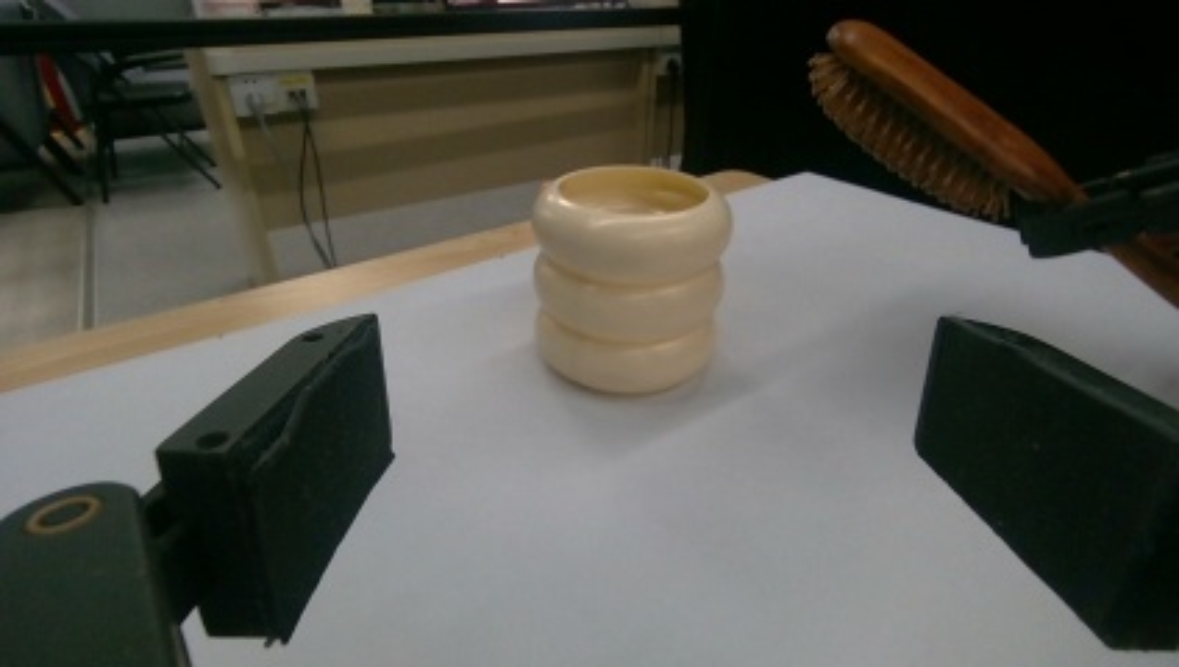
The real-world width of the cream ribbed cup at (632, 273) is close to 96 millimeters.
